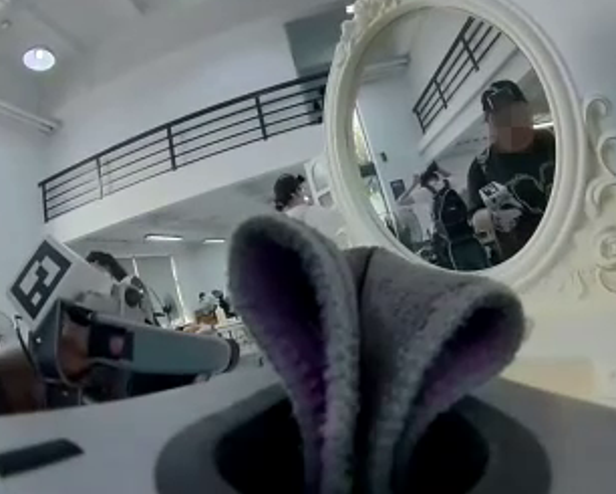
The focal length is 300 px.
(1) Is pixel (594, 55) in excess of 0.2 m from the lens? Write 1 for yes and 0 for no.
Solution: 1
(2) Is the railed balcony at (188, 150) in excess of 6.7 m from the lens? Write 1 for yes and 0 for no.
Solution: 0
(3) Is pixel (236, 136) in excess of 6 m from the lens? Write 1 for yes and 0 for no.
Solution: 0
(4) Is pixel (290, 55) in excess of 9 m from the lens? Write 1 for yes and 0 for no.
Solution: 0
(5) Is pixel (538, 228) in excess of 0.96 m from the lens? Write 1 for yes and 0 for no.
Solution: 0
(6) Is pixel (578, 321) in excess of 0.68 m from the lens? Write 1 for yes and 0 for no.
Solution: 0
